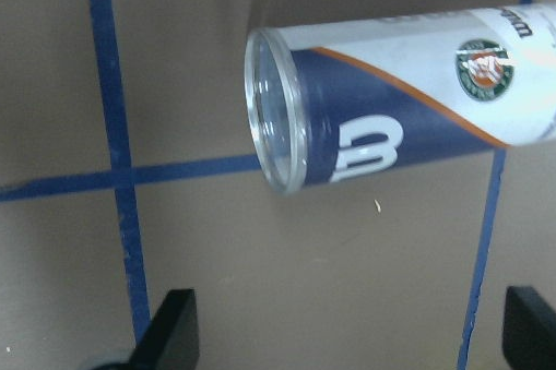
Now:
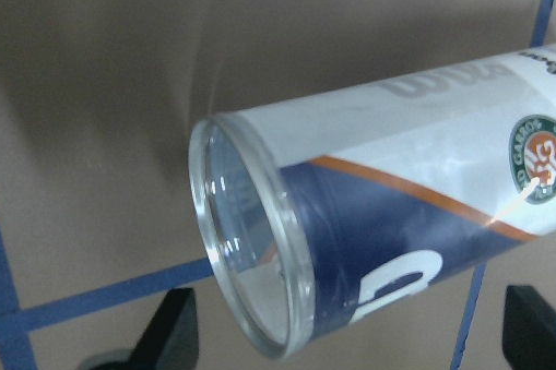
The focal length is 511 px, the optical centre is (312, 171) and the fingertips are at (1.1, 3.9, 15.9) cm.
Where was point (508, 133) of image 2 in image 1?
[456, 48]
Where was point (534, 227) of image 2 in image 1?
[482, 124]
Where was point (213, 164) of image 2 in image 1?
[261, 69]
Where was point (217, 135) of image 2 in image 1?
[264, 46]
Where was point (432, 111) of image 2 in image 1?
[400, 30]
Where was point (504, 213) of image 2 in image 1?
[451, 102]
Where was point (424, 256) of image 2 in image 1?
[388, 122]
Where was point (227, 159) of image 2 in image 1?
[270, 66]
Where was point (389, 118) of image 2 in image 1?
[370, 32]
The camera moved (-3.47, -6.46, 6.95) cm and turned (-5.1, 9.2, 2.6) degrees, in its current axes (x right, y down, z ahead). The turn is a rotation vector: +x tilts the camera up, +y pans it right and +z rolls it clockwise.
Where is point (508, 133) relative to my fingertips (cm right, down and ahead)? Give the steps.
Same point in image 1: (456, 48)
Lens distortion: small
Without the rotation = (456, 48) rotated by (5.1, -9.2, -2.6) degrees = (366, -1)
Disparity in x = 366 - 508 = -142 px
Pixels from centre = 366 - 312 = 54 px
Depth = (focal length * move right - pixels from centre * move ahead) / disparity = (511 * (-3.47) - 54 * 6.95) / (-142) = (-1773.17 - 375.3) / (-142) = -2148.47 / (-142) = 15.1 cm
Right of the camera = (x - centre x) * depth / focal length = (508 - 312) * 15.1 / 511 = 5.8 cm
Down from the camera = (y - centre y) * depth / focal length = (133 - 171) * 15.1 / 511 = -1.1 cm
Offset = (right, down, depth) - fingertips = (5.8, -1.1, 15.1) - (1.1, 3.9, 15.9) = (4.7, -5.0, -0.8) cm
If I closed now, would that point be between the fingertips? no
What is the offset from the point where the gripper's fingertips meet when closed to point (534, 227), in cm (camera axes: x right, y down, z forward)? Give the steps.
Same point in image 1: (482, 124)
Lens distortion: small
Without the rotation = (482, 124) rotated by (5.1, -9.2, -2.6) degrees = (393, 75)
Disparity in y = 75 - 227 = -152 px
Pixels from centre = 75 - 171 = -96 px
Depth = (focal length * move down - pixels from centre * move ahead) / disparity = (511 * (-6.46) - (-96) * 6.95) / (-152) = (-3301.06 - (-667.2)) / (-152) = -2633.86 / (-152) = 17.3 cm
Right of the camera = (x - centre x) * depth / focal length = (534 - 312) * 17.3 / 511 = 7.5 cm
Down from the camera = (y - centre y) * depth / focal length = (227 - 171) * 17.3 / 511 = 1.9 cm
Offset = (right, down, depth) - fingertips = (7.5, 1.9, 17.3) - (1.1, 3.9, 15.9) = (6.4, -2.0, 1.4) cm
If I closed now, would that point be between the fingertips? no
